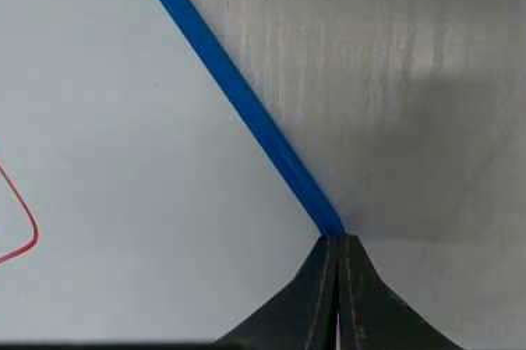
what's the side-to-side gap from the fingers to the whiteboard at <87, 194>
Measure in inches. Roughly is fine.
That's 3 in to the left.
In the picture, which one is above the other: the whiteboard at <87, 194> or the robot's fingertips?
The whiteboard at <87, 194> appears above the robot's fingertips in the picture.
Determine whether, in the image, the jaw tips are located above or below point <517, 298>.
The jaw tips appear above point <517, 298> in the image.
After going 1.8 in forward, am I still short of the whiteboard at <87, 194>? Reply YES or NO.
NO
